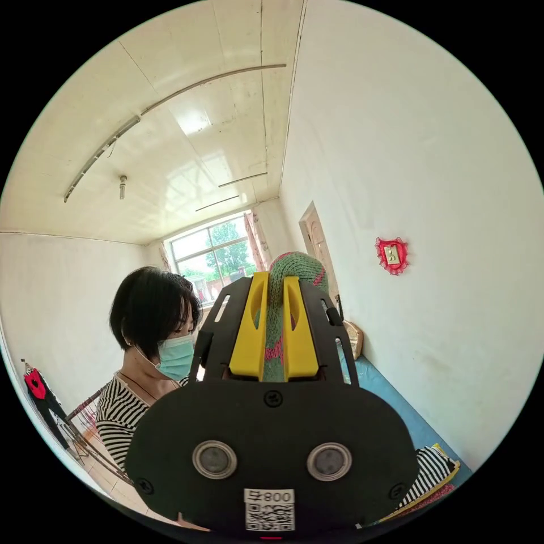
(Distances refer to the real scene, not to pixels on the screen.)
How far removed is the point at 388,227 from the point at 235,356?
0.983 meters

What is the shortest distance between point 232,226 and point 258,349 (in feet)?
14.679

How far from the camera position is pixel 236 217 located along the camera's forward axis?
4133 mm

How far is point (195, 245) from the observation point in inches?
165.40

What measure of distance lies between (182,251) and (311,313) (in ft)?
16.380

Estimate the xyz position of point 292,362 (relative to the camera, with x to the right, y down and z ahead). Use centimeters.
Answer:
(0.8, 3.6, 6.3)

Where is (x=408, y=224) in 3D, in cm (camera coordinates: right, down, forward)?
(64.4, -25.6, 57.4)

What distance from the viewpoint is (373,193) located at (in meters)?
0.741

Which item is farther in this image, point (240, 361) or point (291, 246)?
point (291, 246)

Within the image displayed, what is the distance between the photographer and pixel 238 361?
6.2 centimetres

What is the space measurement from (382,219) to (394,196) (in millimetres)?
165

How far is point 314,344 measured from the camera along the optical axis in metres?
0.069

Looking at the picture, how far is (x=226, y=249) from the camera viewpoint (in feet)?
13.672

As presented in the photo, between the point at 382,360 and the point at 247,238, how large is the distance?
12.758 feet

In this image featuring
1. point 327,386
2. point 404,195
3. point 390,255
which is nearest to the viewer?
point 327,386

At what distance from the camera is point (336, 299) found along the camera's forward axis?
5.981ft

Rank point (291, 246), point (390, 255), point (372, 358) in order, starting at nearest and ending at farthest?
point (390, 255) → point (372, 358) → point (291, 246)

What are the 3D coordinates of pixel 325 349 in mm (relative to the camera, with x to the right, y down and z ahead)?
(24, 33, 67)

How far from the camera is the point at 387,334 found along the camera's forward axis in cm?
90.6

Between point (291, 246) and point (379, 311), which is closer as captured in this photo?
point (379, 311)

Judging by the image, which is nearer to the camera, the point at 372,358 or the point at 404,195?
the point at 404,195

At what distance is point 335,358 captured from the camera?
6.3 centimetres
